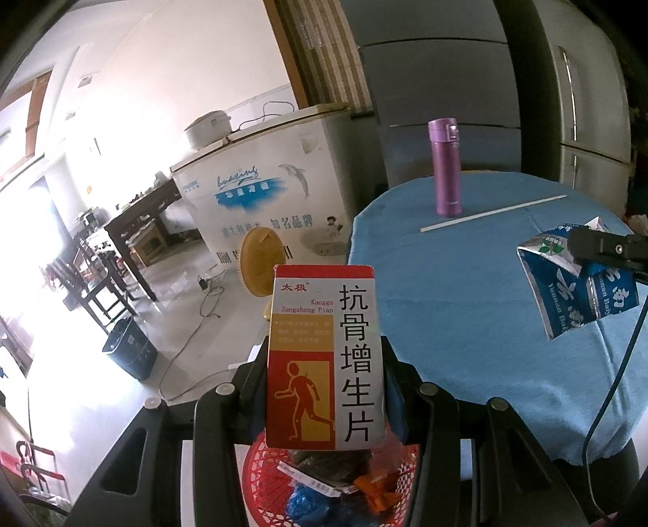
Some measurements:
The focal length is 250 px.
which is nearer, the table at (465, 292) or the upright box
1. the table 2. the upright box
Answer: 2
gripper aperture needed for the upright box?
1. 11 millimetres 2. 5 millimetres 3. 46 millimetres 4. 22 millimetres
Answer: 3
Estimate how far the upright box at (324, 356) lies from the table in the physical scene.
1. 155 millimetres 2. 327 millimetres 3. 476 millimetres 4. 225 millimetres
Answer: 2
